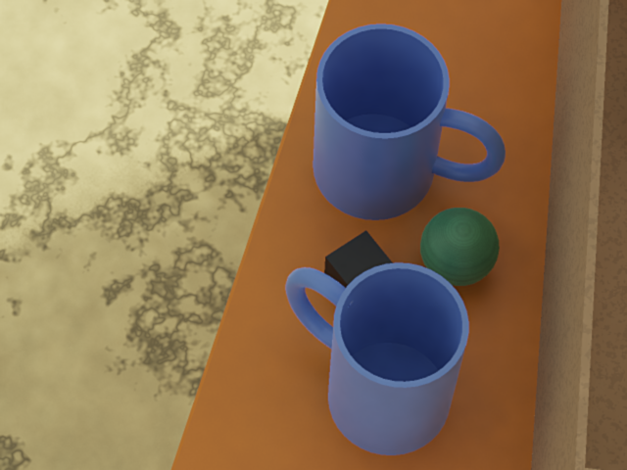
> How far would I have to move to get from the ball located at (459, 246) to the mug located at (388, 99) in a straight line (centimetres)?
Looks like 10.7 cm.
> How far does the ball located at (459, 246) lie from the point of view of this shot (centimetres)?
Depth: 94.0 cm.
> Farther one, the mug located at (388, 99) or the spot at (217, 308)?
The spot at (217, 308) is further away.
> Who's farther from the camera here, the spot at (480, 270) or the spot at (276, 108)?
The farther one is the spot at (276, 108).
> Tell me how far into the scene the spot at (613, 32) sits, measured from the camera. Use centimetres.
104.5 cm.
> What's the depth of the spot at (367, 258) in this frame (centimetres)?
About 95.1 cm from the camera.
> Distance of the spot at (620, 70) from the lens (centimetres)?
It's roughly 103.3 cm from the lens.
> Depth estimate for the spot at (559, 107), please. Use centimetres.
The spot at (559, 107) sits about 99.5 cm away.
